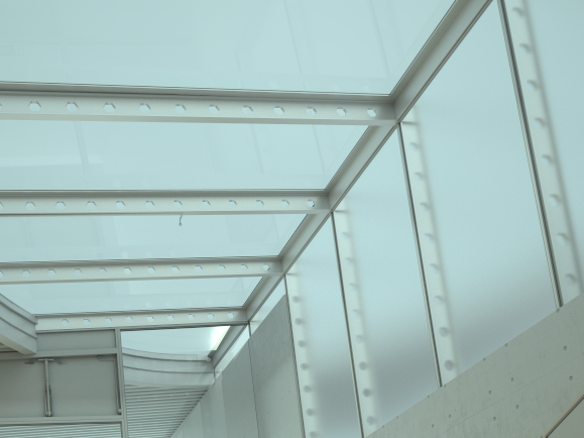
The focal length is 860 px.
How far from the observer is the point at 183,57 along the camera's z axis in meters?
7.42

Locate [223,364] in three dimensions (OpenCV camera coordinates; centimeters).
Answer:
(-99, 205, 1230)

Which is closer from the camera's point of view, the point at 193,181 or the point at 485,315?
the point at 485,315

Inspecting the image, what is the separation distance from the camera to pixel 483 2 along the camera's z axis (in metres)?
7.19

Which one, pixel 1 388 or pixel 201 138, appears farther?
pixel 1 388

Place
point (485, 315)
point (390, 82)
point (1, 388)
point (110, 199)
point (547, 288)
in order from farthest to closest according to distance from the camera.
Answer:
point (1, 388) > point (110, 199) > point (390, 82) > point (485, 315) > point (547, 288)

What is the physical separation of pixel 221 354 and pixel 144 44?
19.9 feet

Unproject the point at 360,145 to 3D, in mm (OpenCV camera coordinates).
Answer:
(683, -685, 9176)

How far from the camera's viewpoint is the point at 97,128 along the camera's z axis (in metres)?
8.06

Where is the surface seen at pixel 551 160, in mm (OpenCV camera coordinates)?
(1750, -358, 6201)

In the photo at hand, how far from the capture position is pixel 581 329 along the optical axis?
5609 millimetres

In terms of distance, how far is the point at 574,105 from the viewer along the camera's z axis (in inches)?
238

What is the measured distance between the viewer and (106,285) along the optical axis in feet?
36.8

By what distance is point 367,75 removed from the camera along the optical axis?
8130 mm

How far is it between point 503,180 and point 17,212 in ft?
15.4

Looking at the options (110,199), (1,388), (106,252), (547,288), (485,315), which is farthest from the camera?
(1,388)

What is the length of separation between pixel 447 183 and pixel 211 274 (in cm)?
427

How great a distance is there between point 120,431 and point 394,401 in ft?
15.7

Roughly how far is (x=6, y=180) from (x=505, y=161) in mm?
4664

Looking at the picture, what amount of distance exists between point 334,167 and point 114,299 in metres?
3.91

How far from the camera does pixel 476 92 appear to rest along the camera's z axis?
7.22 metres

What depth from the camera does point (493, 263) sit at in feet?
22.1

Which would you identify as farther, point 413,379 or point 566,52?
point 413,379
